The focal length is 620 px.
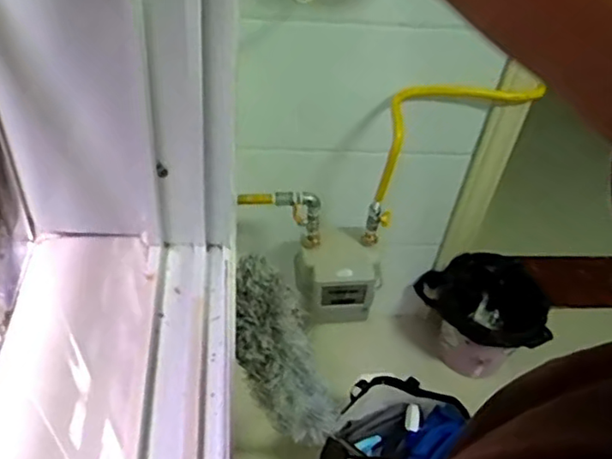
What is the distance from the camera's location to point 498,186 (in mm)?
1401

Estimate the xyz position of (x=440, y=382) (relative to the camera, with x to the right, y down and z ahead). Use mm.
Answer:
(352, 402, 1619)

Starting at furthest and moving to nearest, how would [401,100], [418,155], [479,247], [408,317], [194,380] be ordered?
1. [408,317]
2. [479,247]
3. [418,155]
4. [401,100]
5. [194,380]

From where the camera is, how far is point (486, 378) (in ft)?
5.137

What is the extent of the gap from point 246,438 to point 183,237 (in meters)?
0.858

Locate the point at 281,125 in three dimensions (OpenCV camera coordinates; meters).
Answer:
(-0.050, -0.214, 1.264)

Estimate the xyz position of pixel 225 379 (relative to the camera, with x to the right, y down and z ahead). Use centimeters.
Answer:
(-7.0, 13.0, 53.1)

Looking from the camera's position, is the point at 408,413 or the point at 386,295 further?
the point at 386,295

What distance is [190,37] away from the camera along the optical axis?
1.570ft

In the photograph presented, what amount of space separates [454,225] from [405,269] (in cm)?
17.4

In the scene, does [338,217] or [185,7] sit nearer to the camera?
[185,7]

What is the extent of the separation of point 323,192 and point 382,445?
54.8cm

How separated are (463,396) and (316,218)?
670mm

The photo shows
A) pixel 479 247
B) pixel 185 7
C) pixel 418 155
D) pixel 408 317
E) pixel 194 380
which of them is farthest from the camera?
pixel 408 317

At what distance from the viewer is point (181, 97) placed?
513 millimetres

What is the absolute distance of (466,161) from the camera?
136.0 centimetres

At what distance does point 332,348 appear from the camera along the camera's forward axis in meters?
1.685

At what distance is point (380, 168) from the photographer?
1.313 metres

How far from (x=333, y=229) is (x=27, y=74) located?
2.931 feet

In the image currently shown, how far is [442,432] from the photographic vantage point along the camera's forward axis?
125.4 centimetres

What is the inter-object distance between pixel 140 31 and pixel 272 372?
64.6 cm

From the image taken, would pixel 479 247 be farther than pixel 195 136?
Yes

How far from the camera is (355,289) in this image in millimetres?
1353
